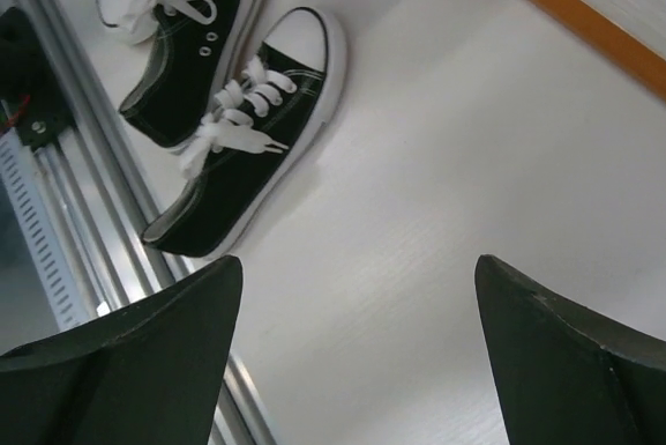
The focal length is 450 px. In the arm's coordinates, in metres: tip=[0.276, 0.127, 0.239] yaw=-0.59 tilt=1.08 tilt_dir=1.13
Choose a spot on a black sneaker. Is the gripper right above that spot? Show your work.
Black sneaker: at (268, 119)
Spot straight below the gripper: (437, 282)
Offset right in the picture ≈ -0.136 m
Offset up in the picture ≈ 0.137 m
Picture right, in the arm's axes = (cos(yaw), sin(yaw)) = (cos(-0.59), sin(-0.59)) = (0.831, -0.556)
Picture up, in the arm's axes = (-sin(yaw), cos(yaw)) = (0.556, 0.831)
Move = offset right * picture right + offset up * picture up = -0.136 * (0.831, -0.556) + 0.137 * (0.556, 0.831) = (-0.037, 0.189) m
Target = tip + move = (0.276, 0.127) + (-0.037, 0.189) = (0.239, 0.316) m
Distance to move = sqrt((-0.037)^2 + 0.189^2) = 0.193 m
Lined up (within 0.02 m)? 0.193 >= 0.02, so no
